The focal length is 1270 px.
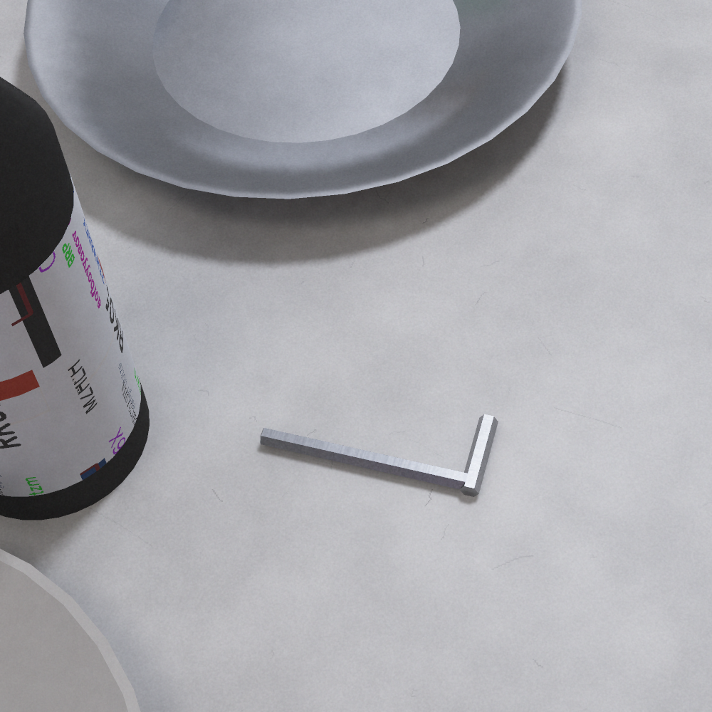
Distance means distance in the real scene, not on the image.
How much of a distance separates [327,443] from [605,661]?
0.346ft

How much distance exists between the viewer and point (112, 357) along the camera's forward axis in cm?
36.5

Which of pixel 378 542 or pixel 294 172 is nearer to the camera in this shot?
pixel 378 542

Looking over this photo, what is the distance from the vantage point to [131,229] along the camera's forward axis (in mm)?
459

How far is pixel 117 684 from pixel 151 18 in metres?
0.290

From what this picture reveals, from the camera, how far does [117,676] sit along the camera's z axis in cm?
33.5

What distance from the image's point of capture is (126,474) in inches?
15.68

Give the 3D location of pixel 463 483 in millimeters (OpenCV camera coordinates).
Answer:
(32, 38, 386)

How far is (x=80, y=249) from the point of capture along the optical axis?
0.331m

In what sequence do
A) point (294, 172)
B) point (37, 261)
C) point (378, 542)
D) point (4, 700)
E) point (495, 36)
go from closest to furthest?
point (37, 261)
point (4, 700)
point (378, 542)
point (294, 172)
point (495, 36)

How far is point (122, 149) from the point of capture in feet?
1.485

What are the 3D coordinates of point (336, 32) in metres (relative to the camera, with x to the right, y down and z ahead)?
(-0.008, -0.129, 0.509)

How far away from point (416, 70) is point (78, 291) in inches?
8.22

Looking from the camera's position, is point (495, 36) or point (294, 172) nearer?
point (294, 172)

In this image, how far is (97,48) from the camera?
49.9 centimetres

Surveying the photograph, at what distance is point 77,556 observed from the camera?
0.384 meters
